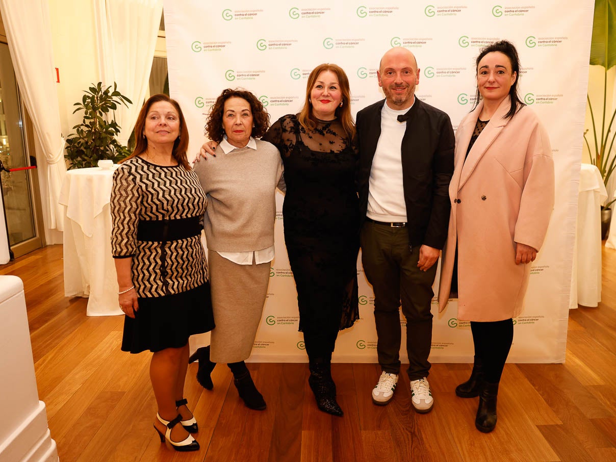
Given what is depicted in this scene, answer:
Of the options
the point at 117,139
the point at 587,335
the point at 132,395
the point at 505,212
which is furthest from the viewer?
the point at 117,139

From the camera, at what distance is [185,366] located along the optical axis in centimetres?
217

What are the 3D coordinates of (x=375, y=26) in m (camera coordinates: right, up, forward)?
(0.38, 1.13, 2.58)

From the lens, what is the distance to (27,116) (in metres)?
5.74

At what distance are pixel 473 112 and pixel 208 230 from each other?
4.39ft

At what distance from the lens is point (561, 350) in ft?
9.10

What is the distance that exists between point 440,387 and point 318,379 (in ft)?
2.34

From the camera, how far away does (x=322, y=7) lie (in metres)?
2.57

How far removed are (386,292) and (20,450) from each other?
63.9 inches

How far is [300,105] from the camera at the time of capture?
270 centimetres

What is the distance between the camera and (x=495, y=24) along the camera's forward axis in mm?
2528

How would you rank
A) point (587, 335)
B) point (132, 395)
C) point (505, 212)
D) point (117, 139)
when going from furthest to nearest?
point (117, 139)
point (587, 335)
point (132, 395)
point (505, 212)

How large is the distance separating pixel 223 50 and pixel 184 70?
25 centimetres

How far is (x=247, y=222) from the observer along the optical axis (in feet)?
6.84

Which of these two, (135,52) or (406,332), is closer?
(406,332)

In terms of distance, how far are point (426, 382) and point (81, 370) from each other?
1980 mm

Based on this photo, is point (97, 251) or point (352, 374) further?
point (97, 251)

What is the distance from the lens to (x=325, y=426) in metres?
2.21

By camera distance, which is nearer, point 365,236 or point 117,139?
point 365,236

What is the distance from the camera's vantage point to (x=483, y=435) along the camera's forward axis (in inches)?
83.1

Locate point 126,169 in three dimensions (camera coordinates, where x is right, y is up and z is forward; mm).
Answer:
(-697, 236, 1832)

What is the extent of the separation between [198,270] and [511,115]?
1.52 m

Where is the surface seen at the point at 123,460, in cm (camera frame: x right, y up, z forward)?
(-78, -97, 201)
